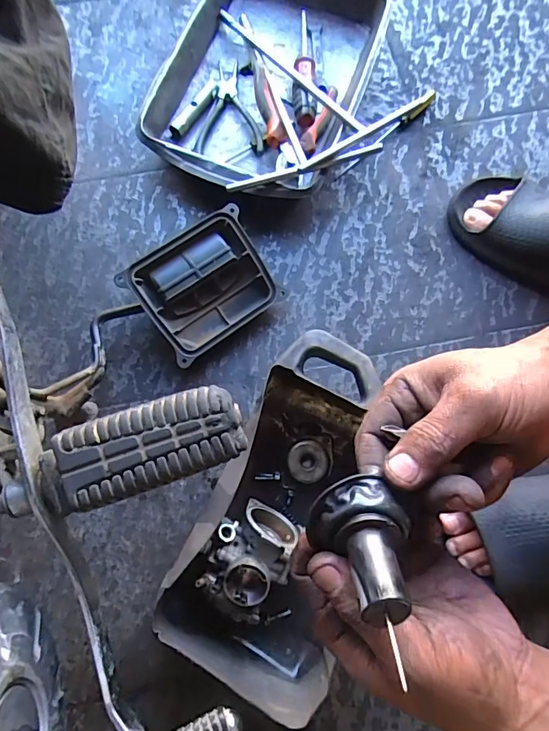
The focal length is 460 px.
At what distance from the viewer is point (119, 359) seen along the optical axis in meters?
0.54

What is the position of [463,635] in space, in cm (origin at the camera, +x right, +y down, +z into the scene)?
(8.9, 12.7, 21.6)

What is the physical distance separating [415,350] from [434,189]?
22.5 centimetres

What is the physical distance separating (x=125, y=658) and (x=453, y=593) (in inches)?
15.08

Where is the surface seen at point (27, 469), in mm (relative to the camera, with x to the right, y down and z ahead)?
(-126, 53, 234)

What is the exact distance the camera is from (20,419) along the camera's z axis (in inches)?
9.59

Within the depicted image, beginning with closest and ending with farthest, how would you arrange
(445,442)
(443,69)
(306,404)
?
1. (445,442)
2. (306,404)
3. (443,69)

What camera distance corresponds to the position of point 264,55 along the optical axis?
622mm

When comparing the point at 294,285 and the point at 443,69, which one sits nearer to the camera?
the point at 294,285

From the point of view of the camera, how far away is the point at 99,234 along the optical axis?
1.906 feet

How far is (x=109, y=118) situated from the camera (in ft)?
2.03

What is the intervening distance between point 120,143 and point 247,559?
1.778 feet

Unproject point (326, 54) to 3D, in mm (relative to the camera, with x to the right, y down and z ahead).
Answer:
(73, -438, 644)

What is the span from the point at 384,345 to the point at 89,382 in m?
0.34

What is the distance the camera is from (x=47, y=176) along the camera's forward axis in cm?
27.9

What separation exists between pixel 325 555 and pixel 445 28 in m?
0.76

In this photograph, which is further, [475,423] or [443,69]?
[443,69]

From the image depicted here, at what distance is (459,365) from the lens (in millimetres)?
245

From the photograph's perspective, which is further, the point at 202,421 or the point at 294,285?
the point at 294,285

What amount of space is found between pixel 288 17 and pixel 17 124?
57.6 centimetres

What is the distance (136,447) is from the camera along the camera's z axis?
22.3cm

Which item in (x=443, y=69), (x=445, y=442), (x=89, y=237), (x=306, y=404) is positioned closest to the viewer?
(x=445, y=442)

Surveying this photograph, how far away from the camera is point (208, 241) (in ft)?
1.76
